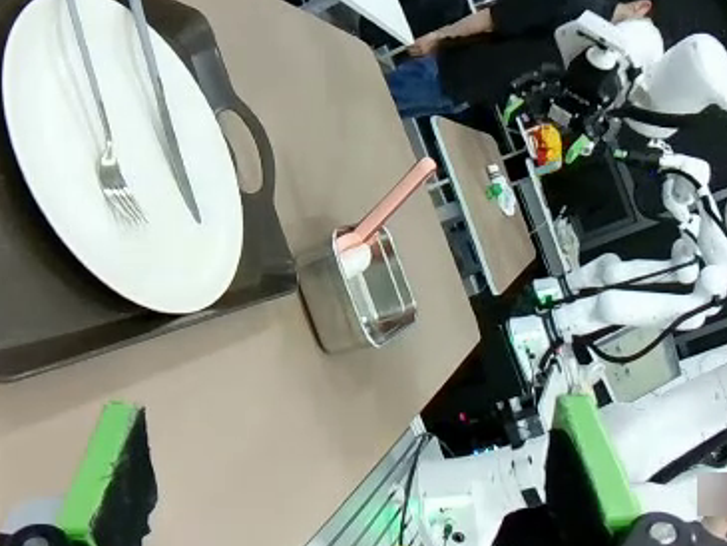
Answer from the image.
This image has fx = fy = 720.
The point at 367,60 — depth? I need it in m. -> The point at 367,60 sits about 1.255 m away.
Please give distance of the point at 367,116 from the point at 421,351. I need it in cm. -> Somewhere around 39.0 cm.
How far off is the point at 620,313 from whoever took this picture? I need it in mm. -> It's roughly 2200 mm from the lens.
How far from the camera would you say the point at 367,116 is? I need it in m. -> Looks like 1.131 m.
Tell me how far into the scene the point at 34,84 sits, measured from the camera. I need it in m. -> That's 0.427 m.
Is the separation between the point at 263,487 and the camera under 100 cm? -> yes
